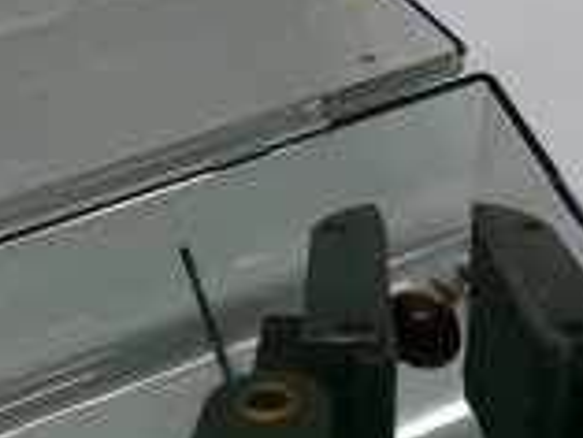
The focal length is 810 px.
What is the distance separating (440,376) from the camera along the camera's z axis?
159 mm

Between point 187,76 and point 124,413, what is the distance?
0.087 m

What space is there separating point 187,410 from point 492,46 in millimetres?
121

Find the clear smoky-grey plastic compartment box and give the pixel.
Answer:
[540,172]

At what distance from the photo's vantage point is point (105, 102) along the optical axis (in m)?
0.203

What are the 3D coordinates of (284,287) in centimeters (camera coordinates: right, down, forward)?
(-0.1, 1.4, 17.0)

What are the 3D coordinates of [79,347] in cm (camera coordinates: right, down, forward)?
(-4.2, 2.6, 16.6)

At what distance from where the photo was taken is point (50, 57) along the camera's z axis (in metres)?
0.215

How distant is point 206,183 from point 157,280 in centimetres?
3.0

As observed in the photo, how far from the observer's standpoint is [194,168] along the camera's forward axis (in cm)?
14.0

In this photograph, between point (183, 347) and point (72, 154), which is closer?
point (183, 347)

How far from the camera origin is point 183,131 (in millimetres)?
194

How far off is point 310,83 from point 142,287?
6.6 centimetres

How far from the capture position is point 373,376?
0.076 m

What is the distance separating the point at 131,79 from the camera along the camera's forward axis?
207 mm

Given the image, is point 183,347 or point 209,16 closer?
point 183,347

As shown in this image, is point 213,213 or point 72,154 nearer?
point 213,213

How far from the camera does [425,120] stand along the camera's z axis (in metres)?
0.149
